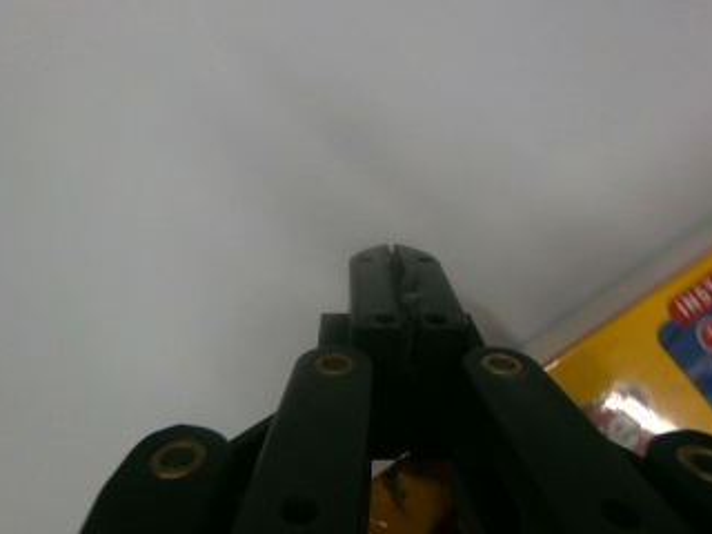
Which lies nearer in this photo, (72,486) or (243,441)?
(243,441)

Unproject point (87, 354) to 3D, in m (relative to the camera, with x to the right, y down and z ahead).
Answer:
(-0.079, 0.026, 0.139)

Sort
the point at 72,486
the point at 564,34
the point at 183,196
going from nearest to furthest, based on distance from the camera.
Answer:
the point at 72,486 < the point at 183,196 < the point at 564,34

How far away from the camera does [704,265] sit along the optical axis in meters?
0.13

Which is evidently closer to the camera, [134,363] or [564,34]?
[134,363]

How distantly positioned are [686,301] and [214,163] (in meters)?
0.14

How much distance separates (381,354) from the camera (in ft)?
0.28

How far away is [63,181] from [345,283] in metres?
0.10

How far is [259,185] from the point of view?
6.15 inches

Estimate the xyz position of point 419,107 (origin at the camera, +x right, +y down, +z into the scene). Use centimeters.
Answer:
(2.2, -5.4, 16.6)

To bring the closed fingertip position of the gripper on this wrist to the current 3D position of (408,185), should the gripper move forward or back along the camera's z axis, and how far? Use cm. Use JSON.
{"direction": "forward", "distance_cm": 4.5}

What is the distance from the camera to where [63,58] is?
0.17 m

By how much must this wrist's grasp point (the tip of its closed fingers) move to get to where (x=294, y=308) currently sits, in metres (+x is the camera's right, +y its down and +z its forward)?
(-0.024, 0.006, 0.032)

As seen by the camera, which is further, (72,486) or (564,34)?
(564,34)

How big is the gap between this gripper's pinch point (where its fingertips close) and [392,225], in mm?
45

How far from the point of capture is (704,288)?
0.12 meters

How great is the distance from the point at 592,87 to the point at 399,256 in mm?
103

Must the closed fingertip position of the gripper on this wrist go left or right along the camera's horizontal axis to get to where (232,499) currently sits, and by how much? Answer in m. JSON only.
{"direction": "left", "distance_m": 0.021}

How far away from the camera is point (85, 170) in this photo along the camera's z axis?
15.7 cm

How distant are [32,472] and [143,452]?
0.10 m

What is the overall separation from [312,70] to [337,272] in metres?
0.07

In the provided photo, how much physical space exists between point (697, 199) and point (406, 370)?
13.1 centimetres

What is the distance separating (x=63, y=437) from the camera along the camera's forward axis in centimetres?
13.2

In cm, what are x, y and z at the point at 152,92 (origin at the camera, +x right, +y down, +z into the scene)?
(-7.1, -6.1, 16.6)

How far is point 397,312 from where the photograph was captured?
0.09 metres

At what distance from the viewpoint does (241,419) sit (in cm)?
13.5

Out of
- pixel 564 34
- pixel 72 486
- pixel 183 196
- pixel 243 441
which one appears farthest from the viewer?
pixel 564 34
